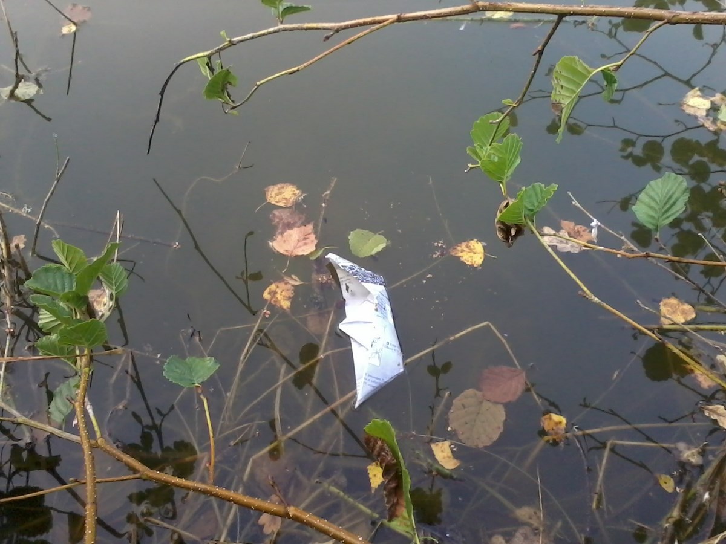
If I'm looking through this camera, how far away is the white paper wrapper?
A) 801 mm
B) 499 mm
Answer: A
If I'm looking through this camera, how far away is the green leaf near <391, 441>?
A) 1020 mm
B) 508 mm
Answer: B
If I'm looking through this camera, how far away is the wet fallen leaf near <476, 418>?
A) 765 mm
B) 1607 mm
Answer: A
